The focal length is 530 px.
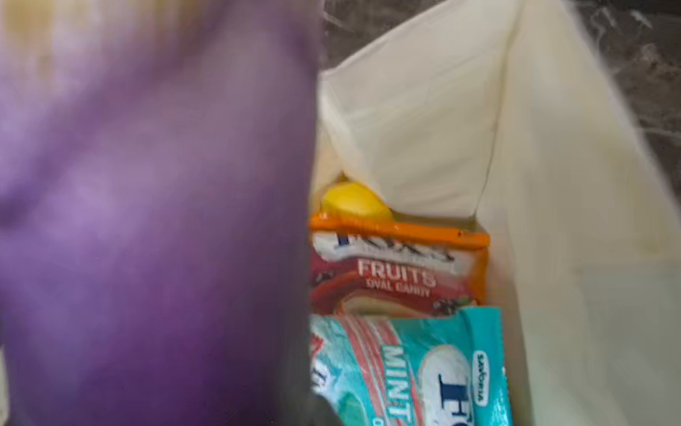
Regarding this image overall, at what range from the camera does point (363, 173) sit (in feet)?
1.249

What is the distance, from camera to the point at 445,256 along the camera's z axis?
0.376m

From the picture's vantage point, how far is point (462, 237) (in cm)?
39.4

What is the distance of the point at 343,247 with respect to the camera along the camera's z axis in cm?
36.2

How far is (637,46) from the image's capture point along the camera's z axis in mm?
493

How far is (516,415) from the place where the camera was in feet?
1.003

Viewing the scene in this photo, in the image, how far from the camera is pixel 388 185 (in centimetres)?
38.1

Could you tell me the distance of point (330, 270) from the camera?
0.352 meters
